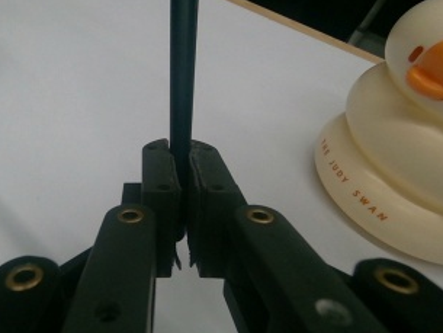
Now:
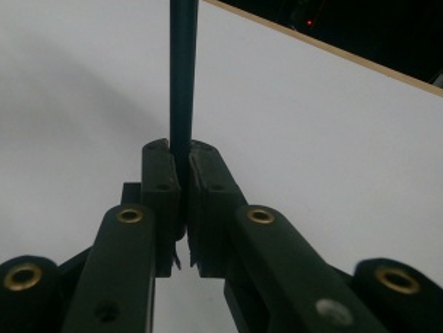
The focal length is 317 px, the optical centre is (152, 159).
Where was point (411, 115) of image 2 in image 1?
[278, 51]
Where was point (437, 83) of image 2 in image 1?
[352, 41]
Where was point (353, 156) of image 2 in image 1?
[211, 83]
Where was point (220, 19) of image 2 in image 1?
out of view
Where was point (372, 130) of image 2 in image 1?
[237, 62]
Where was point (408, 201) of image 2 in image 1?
[247, 117]
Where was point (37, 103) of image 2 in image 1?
out of view
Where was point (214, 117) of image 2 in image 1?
[85, 53]
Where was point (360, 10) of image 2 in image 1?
out of view
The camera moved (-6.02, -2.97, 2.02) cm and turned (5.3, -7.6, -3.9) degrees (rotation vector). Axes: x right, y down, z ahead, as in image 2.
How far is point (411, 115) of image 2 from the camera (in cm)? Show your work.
Same point in image 1: (278, 51)
Lens distortion: small
With the camera's turn undone = (278, 51) rotated by (-5.3, 7.6, 3.9) degrees = (332, 87)
Disparity in x = 332 - 411 = -79 px
Pixels from centre = 332 - 152 = 180 px
Depth = (focal length * move right - pixels from centre * move ahead) / disparity = (317 * (-6.02) - 180 * 2.02) / (-79) = (-1908.34 - 363.6) / (-79) = -2271.94 / (-79) = 28.8 cm
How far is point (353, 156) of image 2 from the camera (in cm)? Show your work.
Same point in image 1: (211, 83)
Lens distortion: small
With the camera's turn undone = (211, 83) rotated by (-5.3, 7.6, 3.9) degrees = (259, 117)
Disparity in x = 259 - 353 = -94 px
Pixels from centre = 259 - 152 = 107 px
Depth = (focal length * move right - pixels from centre * move ahead) / disparity = (317 * (-6.02) - 107 * 2.02) / (-94) = (-1908.34 - 216.14) / (-94) = -2124.48 / (-94) = 22.6 cm
